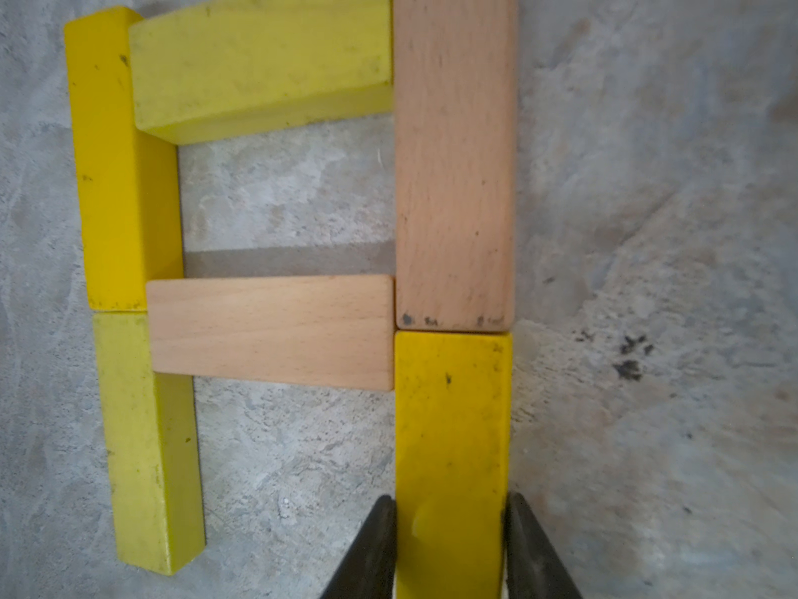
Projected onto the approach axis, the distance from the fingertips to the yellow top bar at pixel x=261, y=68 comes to 5.0cm.
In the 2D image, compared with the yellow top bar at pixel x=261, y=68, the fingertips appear lower.
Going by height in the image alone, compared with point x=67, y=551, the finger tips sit higher.
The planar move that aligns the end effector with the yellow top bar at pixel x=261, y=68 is 5.2cm to the left and 10.4cm up.
